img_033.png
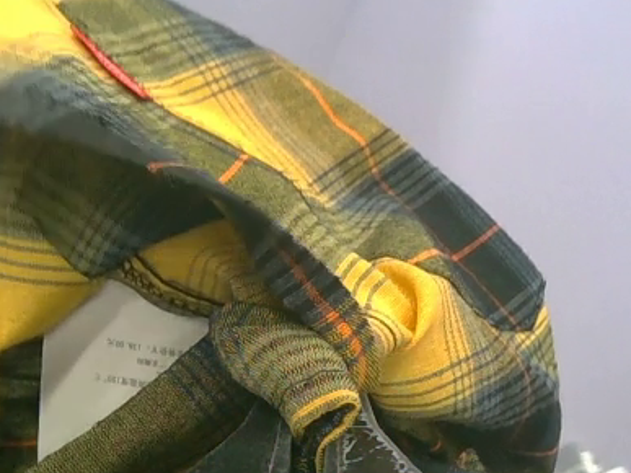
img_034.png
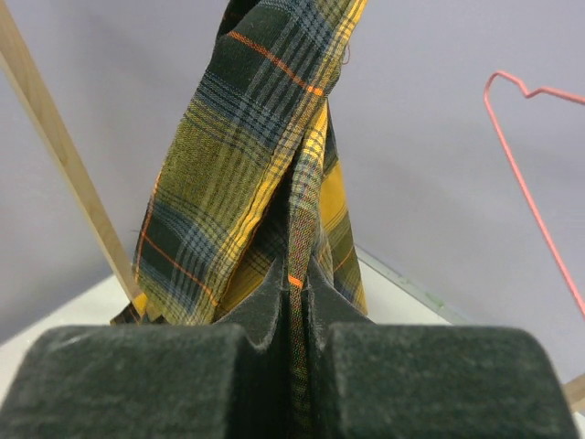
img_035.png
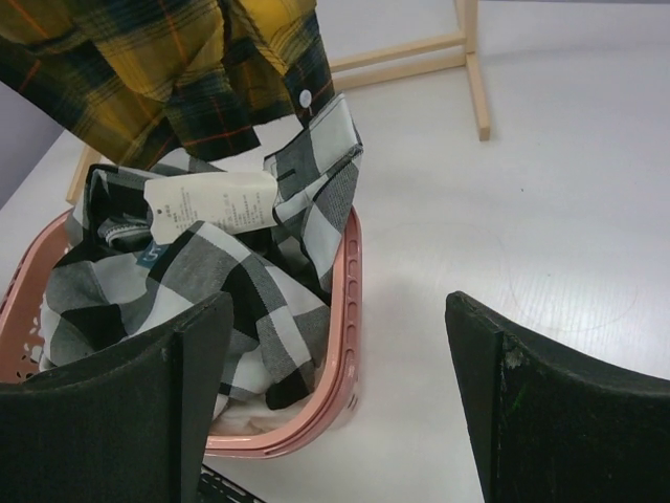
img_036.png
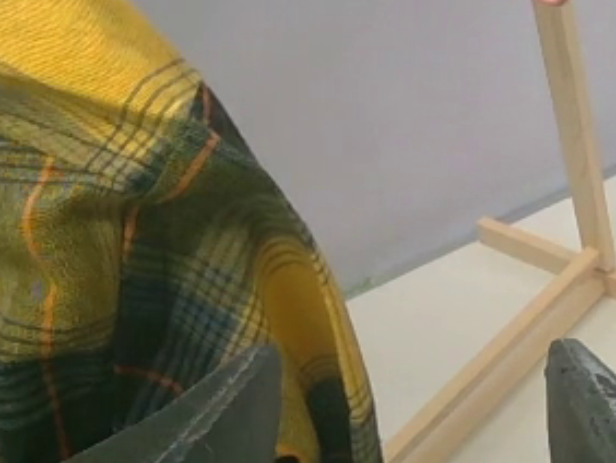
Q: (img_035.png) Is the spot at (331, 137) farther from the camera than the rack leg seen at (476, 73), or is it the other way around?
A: The rack leg seen at (476, 73) is further away.
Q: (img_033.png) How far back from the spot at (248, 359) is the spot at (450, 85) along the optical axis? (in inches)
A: Around 30.4 in deeper.
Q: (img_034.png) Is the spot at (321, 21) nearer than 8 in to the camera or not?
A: Yes
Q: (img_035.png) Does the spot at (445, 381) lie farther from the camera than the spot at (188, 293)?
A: Yes
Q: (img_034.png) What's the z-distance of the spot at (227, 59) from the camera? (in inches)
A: Estimated at 4.9 in.
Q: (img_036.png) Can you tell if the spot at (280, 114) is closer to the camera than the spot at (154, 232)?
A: No
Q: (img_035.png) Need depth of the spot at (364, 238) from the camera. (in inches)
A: I'd say 18.8 in.
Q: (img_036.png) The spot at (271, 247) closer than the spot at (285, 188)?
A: Yes
